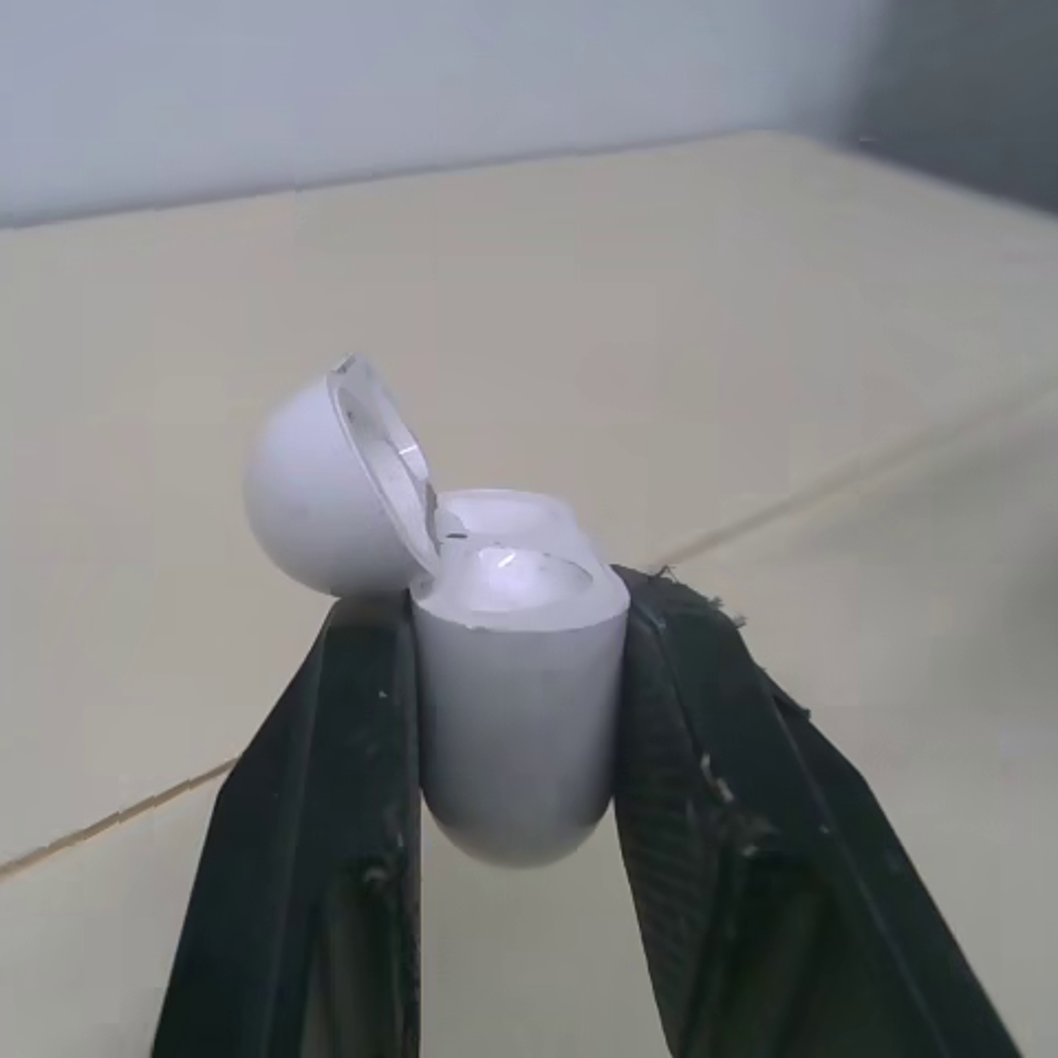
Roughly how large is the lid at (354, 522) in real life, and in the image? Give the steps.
Actual size: about 2.0 cm
Opposite edges: (287, 402), (392, 589)
Size in pixels = sqrt((392 - 287)^2 + (589 - 402)^2) = 214 px
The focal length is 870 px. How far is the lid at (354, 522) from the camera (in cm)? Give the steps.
Depth = focal length * actual size / size in pixels = 870 * 2.0 / 214 = 8.1 cm
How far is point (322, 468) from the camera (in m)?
0.08
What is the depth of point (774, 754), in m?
0.06
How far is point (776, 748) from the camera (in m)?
0.06
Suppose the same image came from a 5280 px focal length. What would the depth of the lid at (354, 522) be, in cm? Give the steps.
Depth = focal length * actual size / size in pixels = 5280 * 2.0 / 214 = 49.3 cm
